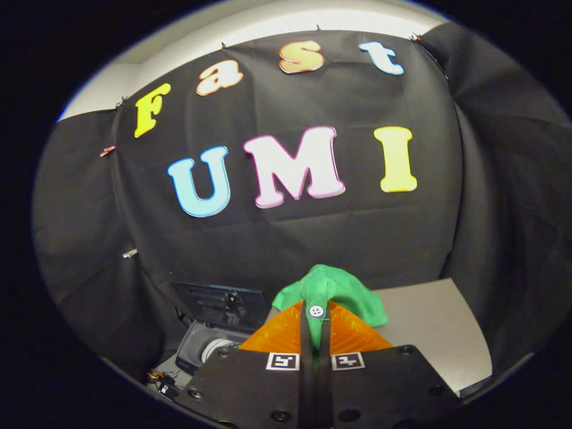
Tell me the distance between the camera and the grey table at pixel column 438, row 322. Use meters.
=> 0.20 m
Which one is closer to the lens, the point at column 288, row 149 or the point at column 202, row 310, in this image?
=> The point at column 202, row 310
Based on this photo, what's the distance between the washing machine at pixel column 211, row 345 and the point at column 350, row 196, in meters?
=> 0.82 m
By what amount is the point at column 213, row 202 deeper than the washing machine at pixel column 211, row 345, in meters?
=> 0.31 m
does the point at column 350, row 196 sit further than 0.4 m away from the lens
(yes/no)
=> Yes
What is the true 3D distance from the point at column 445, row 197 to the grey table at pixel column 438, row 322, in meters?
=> 0.66 m
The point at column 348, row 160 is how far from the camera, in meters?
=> 0.68 m
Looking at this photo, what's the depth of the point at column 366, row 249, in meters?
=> 0.75 m
